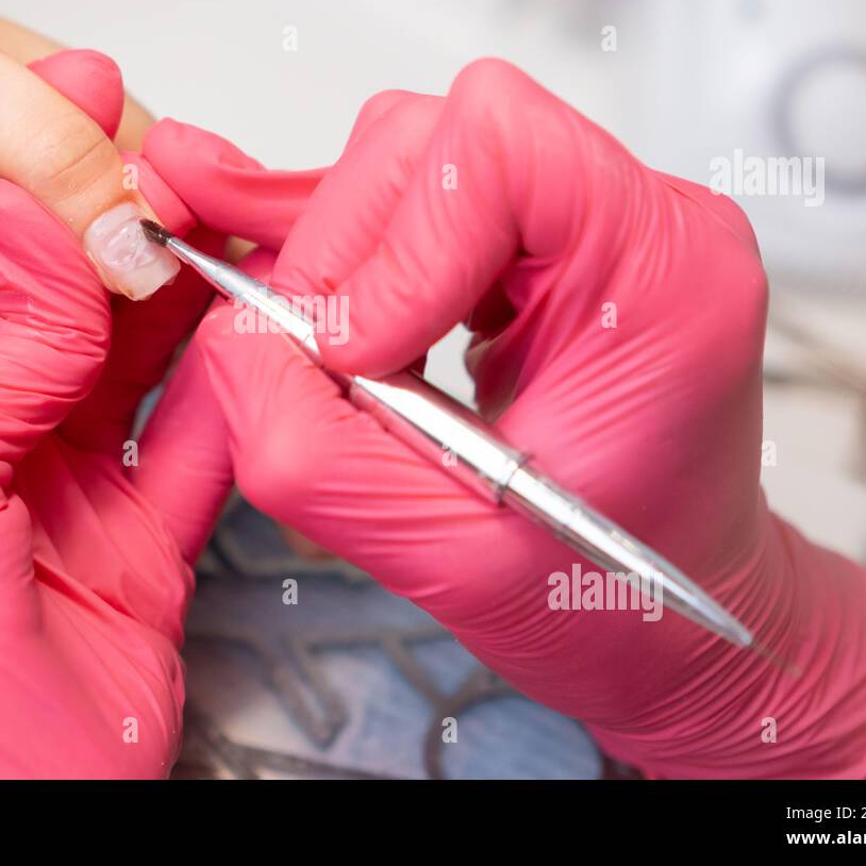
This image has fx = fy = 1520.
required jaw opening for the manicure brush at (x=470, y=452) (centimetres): 0.9
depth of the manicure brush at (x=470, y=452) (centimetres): 24.0
